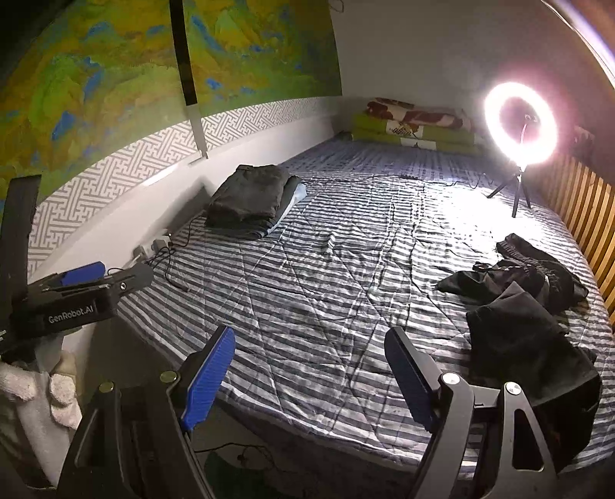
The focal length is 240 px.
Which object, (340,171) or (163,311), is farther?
(340,171)

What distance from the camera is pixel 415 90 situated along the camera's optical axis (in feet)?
4.440

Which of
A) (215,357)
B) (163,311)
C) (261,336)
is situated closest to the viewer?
(215,357)

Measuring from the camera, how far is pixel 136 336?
434mm

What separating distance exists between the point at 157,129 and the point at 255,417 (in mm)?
842

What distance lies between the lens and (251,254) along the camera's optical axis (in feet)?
1.948

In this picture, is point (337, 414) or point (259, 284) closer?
point (337, 414)

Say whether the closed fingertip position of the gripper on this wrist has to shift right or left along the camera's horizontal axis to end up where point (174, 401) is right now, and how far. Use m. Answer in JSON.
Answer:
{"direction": "left", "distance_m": 0.048}

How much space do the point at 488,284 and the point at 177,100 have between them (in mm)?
1035

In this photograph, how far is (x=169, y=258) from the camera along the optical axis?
2.138ft

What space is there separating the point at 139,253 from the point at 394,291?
804 millimetres

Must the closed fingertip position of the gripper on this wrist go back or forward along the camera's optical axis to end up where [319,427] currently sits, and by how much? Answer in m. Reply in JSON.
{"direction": "forward", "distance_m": 0.134}

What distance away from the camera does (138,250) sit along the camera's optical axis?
669mm

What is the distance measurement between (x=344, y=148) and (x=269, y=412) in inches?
58.01

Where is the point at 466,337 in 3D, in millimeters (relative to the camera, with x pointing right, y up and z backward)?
(256, -120, -321)

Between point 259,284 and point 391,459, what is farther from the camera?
point 259,284

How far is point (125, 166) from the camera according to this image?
0.517 m

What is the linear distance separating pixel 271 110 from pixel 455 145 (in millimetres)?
1130

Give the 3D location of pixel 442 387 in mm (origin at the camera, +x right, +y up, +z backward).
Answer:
(45, -42, -66)

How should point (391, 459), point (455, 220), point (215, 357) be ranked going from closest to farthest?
1. point (215, 357)
2. point (391, 459)
3. point (455, 220)

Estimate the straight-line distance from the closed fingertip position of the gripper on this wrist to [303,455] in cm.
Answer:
25.6

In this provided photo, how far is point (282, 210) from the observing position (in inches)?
26.67

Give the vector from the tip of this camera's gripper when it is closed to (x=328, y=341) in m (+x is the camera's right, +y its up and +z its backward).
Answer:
(0.025, -0.087, -0.244)

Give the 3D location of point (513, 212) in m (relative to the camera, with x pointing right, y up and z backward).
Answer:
(0.692, 0.185, -0.584)

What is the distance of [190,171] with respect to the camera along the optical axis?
787 mm

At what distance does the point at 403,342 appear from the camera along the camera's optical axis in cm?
9.4

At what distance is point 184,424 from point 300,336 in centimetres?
33.7
